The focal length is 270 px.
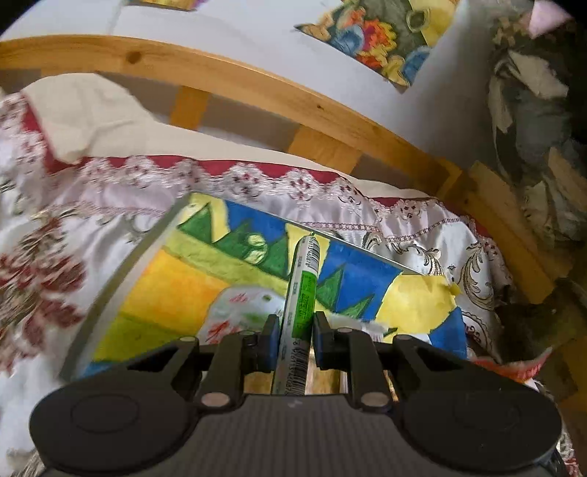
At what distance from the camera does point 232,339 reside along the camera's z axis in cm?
9.4

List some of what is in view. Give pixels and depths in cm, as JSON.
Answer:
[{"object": "green-labelled stick pack", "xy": [302, 301], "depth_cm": 15.0}, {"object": "painted tray", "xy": [121, 290], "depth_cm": 20.3}]

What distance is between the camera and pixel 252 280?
0.277 m

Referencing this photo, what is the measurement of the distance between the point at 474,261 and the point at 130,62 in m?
0.575

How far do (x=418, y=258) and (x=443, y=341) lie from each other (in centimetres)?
12.3

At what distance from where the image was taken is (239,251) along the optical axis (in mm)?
295

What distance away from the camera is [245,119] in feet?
1.184

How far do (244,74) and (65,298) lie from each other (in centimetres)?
34.7

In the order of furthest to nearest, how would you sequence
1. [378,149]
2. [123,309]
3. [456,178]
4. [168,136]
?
1. [456,178]
2. [378,149]
3. [168,136]
4. [123,309]

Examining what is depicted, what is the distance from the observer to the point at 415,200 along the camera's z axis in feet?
1.405

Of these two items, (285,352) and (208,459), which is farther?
(285,352)

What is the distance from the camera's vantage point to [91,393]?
0.050 metres

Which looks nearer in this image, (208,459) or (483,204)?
(208,459)

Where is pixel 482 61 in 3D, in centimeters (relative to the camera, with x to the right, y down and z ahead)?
(40.0, -41.3, 36.5)

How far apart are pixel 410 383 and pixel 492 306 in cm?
33.7

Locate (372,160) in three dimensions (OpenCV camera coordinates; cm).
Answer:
(13.4, -16.6, 44.7)

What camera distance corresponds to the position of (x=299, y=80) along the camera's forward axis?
0.384 m

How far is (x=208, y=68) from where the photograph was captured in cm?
29.7
